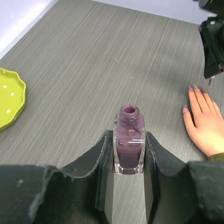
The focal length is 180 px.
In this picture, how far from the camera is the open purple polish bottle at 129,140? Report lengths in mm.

Depth: 108 millimeters.

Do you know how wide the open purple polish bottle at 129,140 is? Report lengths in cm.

About 2 centimeters.

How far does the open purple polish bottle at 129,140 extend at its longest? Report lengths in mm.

I make the open purple polish bottle at 129,140 about 47 millimeters.

